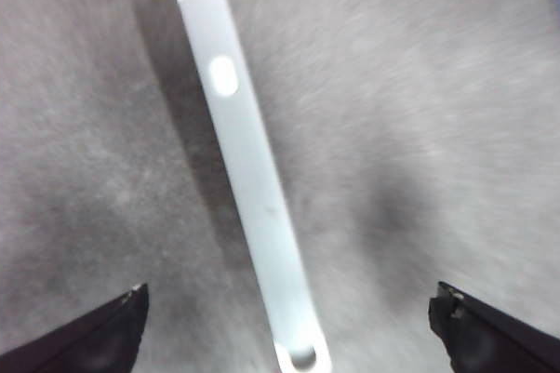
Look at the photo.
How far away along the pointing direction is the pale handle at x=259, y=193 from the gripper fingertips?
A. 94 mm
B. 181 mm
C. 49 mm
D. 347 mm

C

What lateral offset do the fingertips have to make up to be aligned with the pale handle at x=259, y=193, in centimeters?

1.4 cm to the left

